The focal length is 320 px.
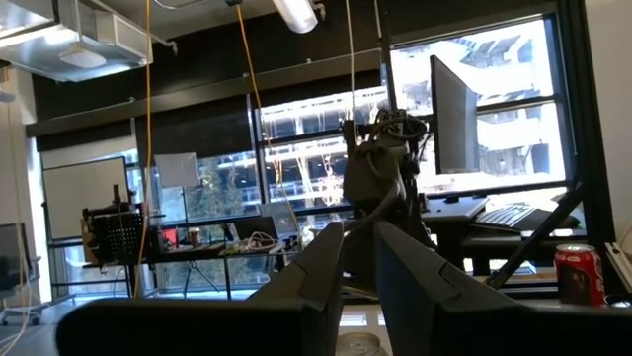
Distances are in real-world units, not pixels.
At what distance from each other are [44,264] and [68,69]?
2.237 metres

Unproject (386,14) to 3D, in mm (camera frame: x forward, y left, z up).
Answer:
(3059, -652, 1607)

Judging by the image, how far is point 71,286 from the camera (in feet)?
11.949

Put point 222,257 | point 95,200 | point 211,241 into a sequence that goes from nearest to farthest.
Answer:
point 222,257, point 211,241, point 95,200

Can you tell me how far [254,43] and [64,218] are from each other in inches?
108.37

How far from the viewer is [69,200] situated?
11.048 feet

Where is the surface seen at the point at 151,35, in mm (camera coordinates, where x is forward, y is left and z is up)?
(3388, 1789, 1564)

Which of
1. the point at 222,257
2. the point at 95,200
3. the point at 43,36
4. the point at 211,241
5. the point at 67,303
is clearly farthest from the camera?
the point at 67,303

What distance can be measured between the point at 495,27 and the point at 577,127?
2.974m

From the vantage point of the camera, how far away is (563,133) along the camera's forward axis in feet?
9.702

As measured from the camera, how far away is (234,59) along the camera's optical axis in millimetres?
3377

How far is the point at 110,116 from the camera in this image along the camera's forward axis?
3.633m

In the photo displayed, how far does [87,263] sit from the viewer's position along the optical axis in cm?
242.1

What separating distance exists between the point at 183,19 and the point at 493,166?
342.3 cm

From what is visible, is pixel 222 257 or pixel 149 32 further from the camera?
pixel 149 32

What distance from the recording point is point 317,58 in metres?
3.217

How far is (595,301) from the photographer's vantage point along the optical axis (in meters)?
0.538

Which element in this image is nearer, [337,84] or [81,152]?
[337,84]

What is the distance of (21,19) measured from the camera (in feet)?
8.543

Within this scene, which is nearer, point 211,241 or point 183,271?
point 211,241

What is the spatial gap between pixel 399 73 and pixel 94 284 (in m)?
4.060

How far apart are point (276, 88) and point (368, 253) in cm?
324.6

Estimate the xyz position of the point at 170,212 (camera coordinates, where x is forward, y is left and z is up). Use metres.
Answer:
(3.586, 1.672, -0.345)
